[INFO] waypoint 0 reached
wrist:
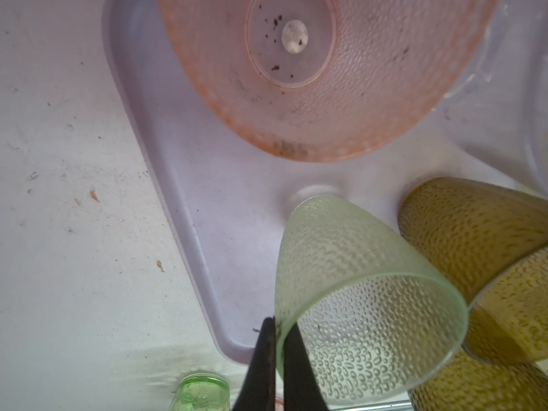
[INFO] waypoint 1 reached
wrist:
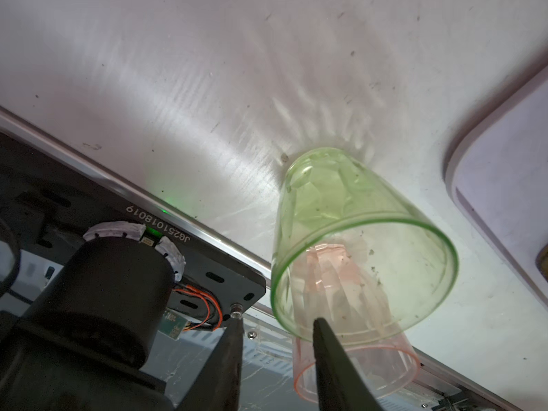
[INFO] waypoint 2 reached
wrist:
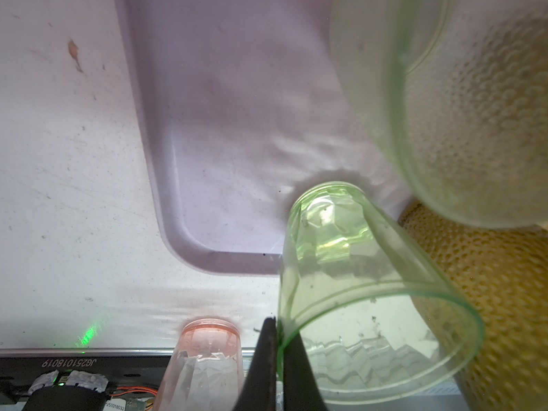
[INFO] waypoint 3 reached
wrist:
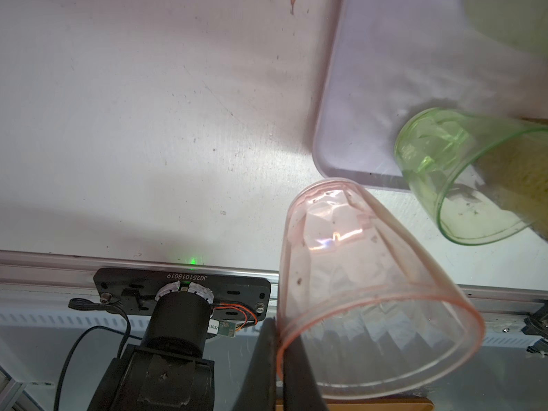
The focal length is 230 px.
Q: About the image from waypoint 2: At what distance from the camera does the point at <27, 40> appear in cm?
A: 9.2
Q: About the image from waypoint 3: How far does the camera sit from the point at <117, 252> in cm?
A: 25.5
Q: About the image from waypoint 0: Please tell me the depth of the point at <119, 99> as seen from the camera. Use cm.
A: 12.7
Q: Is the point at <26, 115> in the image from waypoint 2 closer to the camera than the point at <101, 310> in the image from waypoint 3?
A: yes
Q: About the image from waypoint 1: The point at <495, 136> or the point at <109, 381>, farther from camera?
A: point at <495, 136>
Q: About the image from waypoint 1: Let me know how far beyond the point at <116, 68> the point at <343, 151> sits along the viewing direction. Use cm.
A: 2.8
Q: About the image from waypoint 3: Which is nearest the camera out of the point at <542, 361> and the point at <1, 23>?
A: point at <1, 23>
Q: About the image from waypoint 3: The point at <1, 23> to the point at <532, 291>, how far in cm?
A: 60.0
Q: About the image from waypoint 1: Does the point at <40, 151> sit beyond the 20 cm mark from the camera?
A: no
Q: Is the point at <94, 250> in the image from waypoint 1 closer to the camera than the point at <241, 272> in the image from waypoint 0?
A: yes
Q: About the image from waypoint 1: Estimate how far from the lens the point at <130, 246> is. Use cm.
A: 14.3
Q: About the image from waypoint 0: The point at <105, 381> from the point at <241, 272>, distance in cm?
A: 19.9
